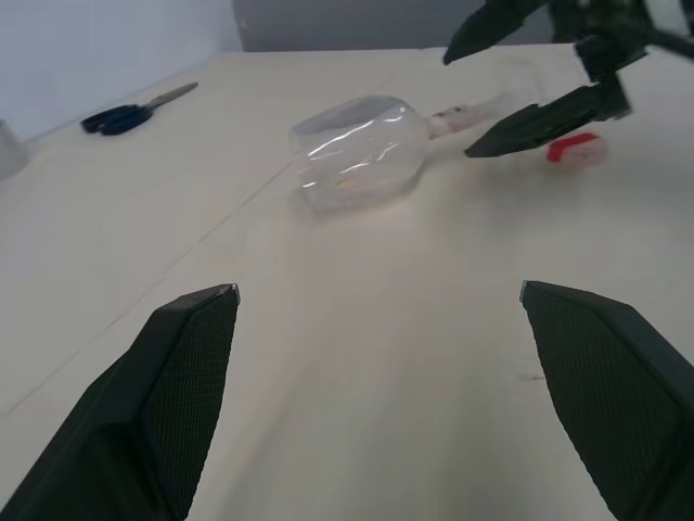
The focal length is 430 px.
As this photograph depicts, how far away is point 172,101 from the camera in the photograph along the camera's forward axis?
1.963 feet

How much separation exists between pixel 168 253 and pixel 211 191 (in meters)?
0.087

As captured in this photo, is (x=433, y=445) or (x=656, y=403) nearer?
(x=656, y=403)

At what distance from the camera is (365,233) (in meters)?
0.284

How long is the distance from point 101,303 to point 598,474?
27.3 centimetres

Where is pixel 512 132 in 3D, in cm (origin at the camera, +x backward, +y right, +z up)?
(-24.6, 9.4, 7.5)

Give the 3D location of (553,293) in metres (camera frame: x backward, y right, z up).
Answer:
(-0.090, 0.043, -0.006)

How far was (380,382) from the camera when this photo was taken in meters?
0.192

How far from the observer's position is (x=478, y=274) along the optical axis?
24.0 cm

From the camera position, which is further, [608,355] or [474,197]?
[474,197]

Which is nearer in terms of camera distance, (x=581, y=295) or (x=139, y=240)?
(x=581, y=295)

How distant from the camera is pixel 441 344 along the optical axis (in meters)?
0.203

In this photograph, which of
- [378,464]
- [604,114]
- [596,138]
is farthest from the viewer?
[596,138]

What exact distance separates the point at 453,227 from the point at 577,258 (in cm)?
7.3

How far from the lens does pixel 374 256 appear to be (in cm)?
26.4

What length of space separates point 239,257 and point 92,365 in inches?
4.09

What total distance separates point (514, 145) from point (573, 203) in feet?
0.200

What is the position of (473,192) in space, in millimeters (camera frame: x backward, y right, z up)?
(-302, 87, 50)

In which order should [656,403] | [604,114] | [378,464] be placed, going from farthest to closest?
[604,114]
[378,464]
[656,403]

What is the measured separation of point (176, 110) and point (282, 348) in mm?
472

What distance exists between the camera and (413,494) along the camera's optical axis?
15.3 centimetres

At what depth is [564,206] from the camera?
0.274m

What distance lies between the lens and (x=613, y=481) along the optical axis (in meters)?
0.071
